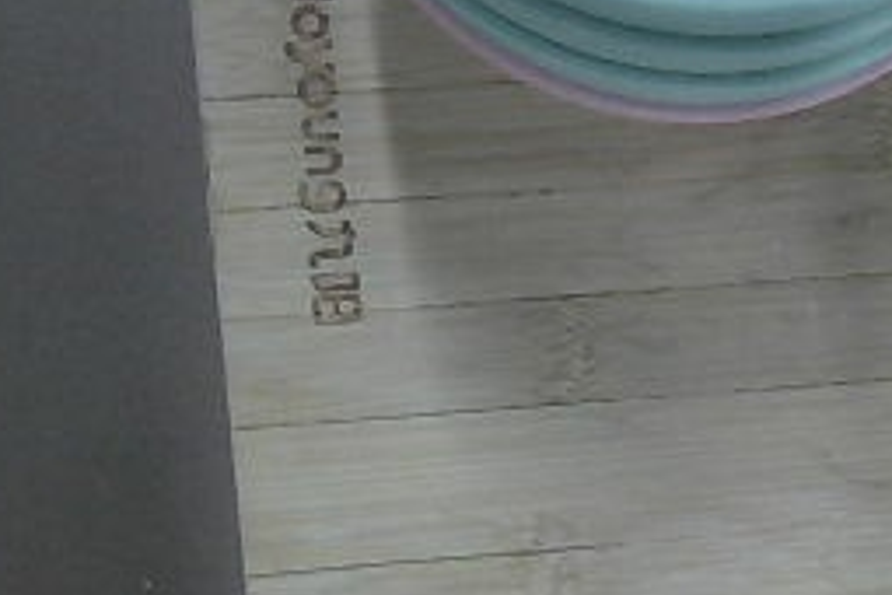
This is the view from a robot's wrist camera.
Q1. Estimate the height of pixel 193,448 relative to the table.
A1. 0.0 inches.

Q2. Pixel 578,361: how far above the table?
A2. 0.6 inches.

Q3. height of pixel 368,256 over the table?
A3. 0.7 inches.

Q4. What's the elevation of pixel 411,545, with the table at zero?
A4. 0.6 inches.

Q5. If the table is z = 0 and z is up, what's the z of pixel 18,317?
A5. 0.0 inches.

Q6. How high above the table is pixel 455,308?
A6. 0.7 inches.

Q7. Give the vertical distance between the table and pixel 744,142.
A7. 0.7 inches.

